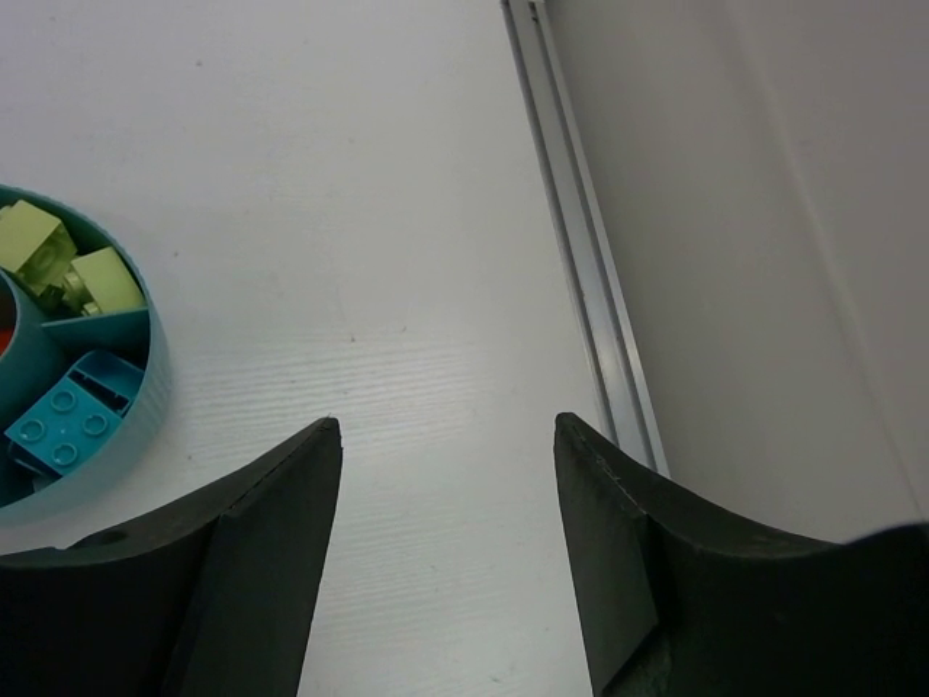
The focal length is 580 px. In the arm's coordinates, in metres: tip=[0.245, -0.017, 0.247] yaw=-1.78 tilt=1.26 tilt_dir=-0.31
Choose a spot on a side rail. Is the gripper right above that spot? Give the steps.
Side rail: pixel (581, 262)
Going straight down, the gripper lands at: (342, 513)
Error right in the picture ≈ 0.188 m
Error up in the picture ≈ 0.215 m
Picture right, in the arm's axes = (cos(yaw), sin(yaw)) = (cos(-1.78), sin(-1.78)) = (-0.208, -0.978)
Picture up, in the arm's axes = (-sin(yaw), cos(yaw)) = (0.978, -0.208)
Move = error right * picture right + error up * picture up = 0.188 * (-0.208, -0.978) + 0.215 * (0.978, -0.208) = (0.171, -0.229) m
New position = tip + move = (0.245, -0.017) + (0.171, -0.229) = (0.416, -0.246) m
Length of the move = sqrt(0.171^2 + (-0.229)^2) = 0.286 m
Lined up (within 0.02 m)? 0.286 >= 0.02, so no
